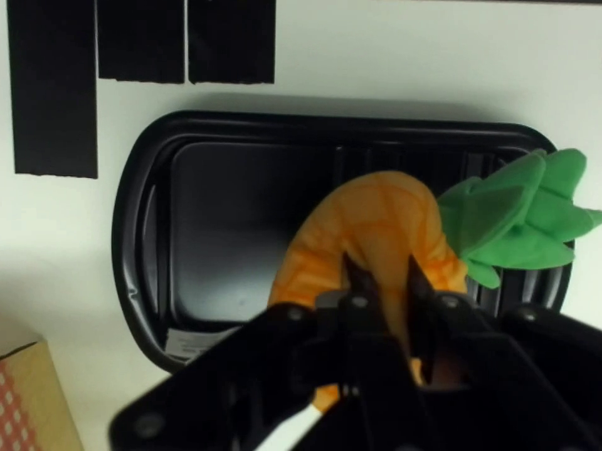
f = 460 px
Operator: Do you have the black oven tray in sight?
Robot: Yes
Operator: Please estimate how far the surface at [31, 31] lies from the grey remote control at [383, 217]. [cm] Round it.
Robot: Not visible
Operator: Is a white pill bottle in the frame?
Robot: No
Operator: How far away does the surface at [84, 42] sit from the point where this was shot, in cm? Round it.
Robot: 26 centimeters
